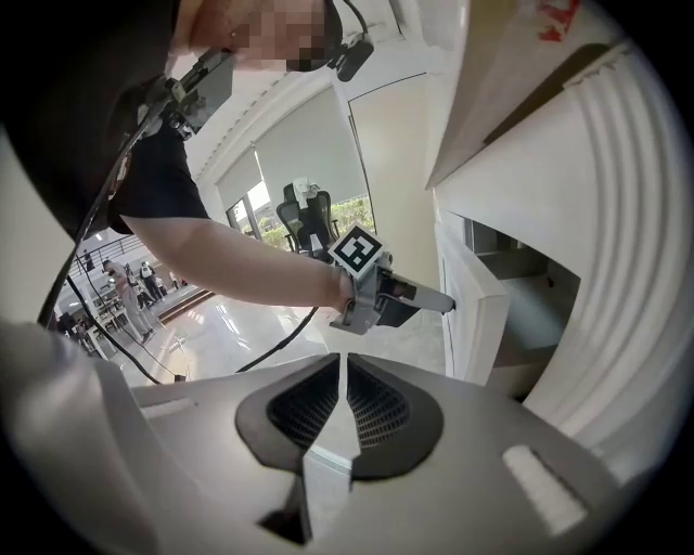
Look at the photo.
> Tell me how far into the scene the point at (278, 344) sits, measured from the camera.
around 3.9 feet
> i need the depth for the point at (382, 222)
around 4.1 feet
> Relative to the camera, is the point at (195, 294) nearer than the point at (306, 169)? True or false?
false
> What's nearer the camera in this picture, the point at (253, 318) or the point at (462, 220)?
the point at (462, 220)
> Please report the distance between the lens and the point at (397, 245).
around 4.1 feet
